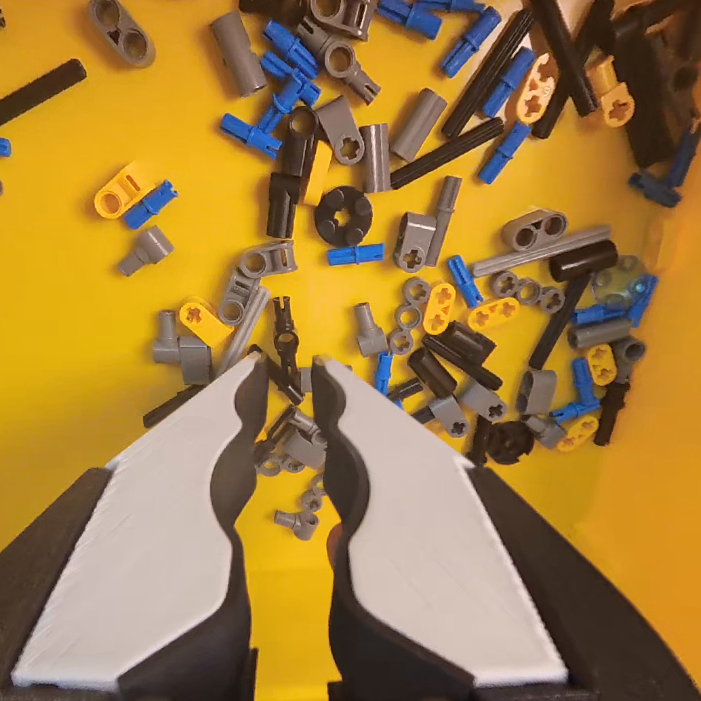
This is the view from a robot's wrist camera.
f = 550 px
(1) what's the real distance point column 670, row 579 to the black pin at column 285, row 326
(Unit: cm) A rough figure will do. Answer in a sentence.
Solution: The straight-line distance between point column 670, row 579 and the black pin at column 285, row 326 is 14 centimeters.
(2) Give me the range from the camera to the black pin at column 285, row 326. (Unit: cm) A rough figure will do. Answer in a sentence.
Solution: The black pin at column 285, row 326 lies at roughly 16 centimeters from the camera.
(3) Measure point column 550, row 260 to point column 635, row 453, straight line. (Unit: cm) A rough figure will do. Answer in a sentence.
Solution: Measured point to point, point column 550, row 260 and point column 635, row 453 are 7 centimeters apart.
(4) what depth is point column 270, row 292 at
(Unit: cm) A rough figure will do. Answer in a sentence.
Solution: In camera coordinates, point column 270, row 292 has a depth of 16 centimeters.
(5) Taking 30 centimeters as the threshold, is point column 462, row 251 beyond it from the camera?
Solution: No.
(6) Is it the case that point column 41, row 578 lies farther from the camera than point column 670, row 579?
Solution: No.
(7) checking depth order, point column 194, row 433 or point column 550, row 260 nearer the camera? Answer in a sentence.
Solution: Of point column 194, row 433 and point column 550, row 260, the lower depth value goes to point column 194, row 433.
